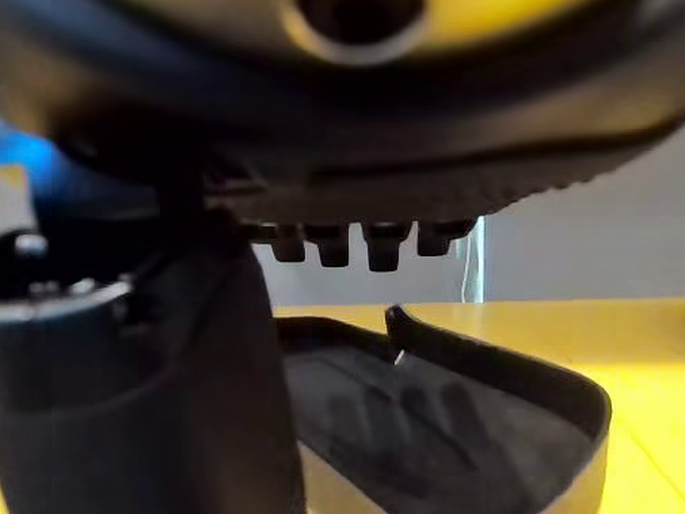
Guess how far pixel 341,332 is from the lens. [millimeters] Use a full sentence. In this image, the depth of pixel 341,332 is roughly 361 mm.
How far would I have to move to get from pixel 137,41 to pixel 592,398 in a straight line? [millimeters] Use a full sentence. The direct distance between pixel 137,41 and pixel 592,398 works out to 264 mm.
Which is at less depth: pixel 601,486 or pixel 137,41? Use a full sentence. Between pixel 601,486 and pixel 137,41, the one more in the foreground is pixel 137,41.
Compare pixel 281,506 with pixel 592,398: which one is closer to the camera? Use a full sentence. When pixel 281,506 and pixel 592,398 are compared by distance to the camera, the closer is pixel 281,506.
what is distance of pixel 479,179 to the camera
[millimeters] Tell me briefly. The z-distance from the camera to pixel 479,179 is 66 mm.
What distance separates pixel 373,461 from the camera? [millimeters] Tell me briefly. Measured from the camera, pixel 373,461 is 215 mm away.
How far apart, point to point, are pixel 373,461 and pixel 601,486? [millimeters] Use a full sentence. A straight line from pixel 373,461 to pixel 601,486 would be 103 mm long.
